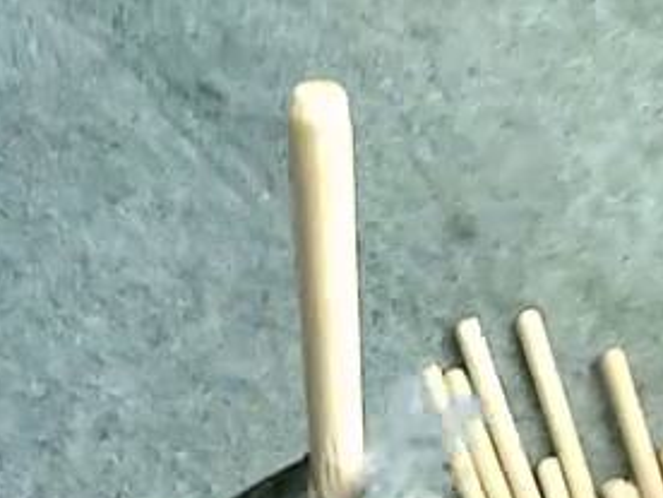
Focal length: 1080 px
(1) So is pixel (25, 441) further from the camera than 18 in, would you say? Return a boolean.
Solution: false
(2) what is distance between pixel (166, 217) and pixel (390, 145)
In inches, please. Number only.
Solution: 2.2
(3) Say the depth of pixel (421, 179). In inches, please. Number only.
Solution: 10.3
